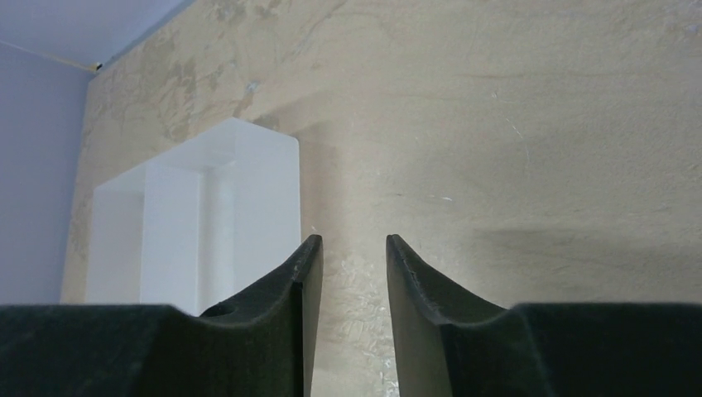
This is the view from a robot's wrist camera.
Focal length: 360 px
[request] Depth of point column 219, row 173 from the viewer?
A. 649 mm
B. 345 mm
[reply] B
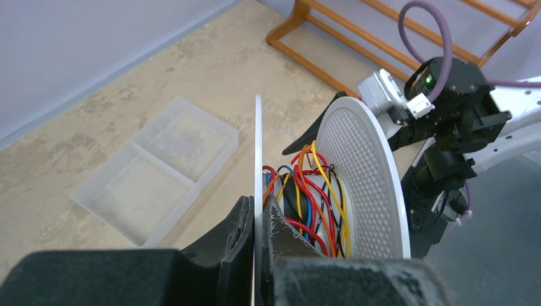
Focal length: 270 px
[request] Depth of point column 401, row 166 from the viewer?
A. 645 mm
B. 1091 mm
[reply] A
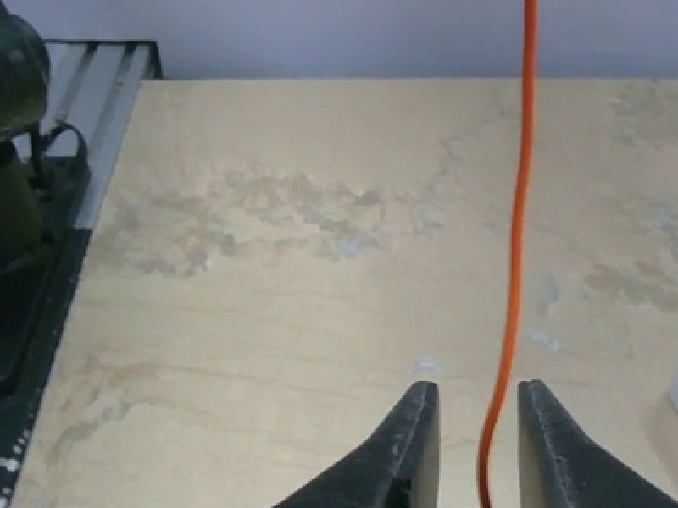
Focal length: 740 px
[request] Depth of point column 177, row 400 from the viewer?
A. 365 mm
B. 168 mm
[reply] A
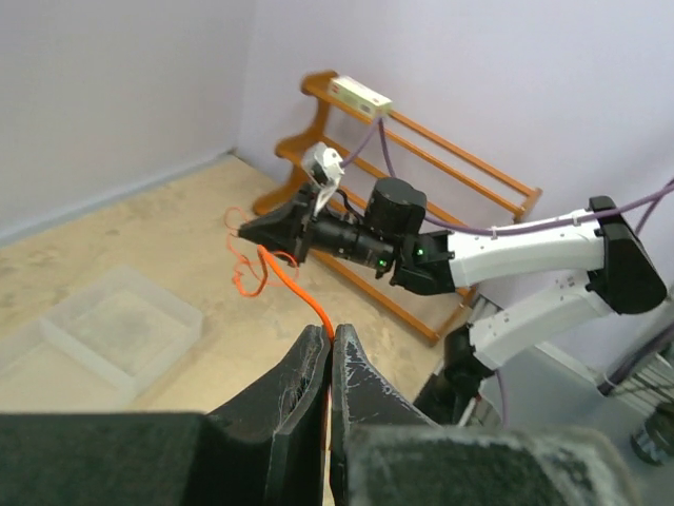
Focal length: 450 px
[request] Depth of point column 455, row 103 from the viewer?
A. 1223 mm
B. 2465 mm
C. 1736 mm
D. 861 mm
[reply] D
